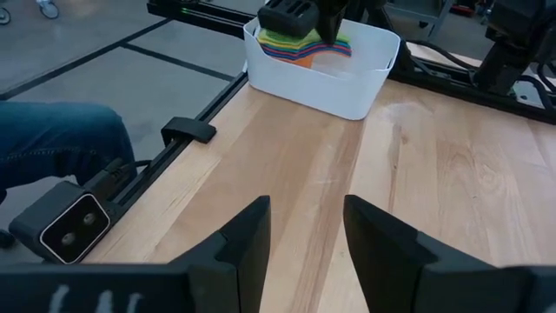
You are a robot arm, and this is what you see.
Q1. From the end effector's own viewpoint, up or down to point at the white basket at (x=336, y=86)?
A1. Up.

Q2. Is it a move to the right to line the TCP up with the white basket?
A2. Yes.

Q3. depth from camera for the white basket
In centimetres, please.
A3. About 35.1 cm.

